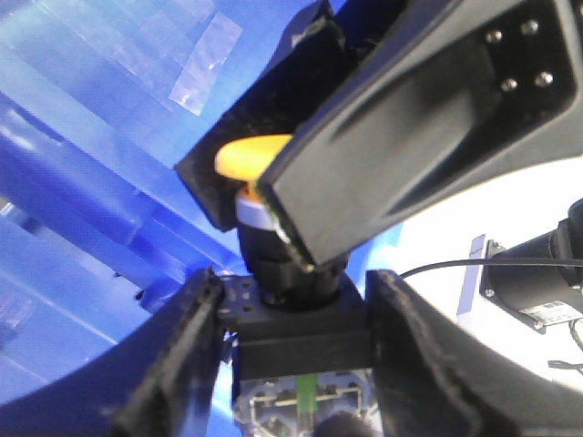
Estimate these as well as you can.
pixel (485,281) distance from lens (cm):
51
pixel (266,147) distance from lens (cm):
10
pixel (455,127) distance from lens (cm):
9
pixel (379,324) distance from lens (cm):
10
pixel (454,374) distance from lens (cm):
7
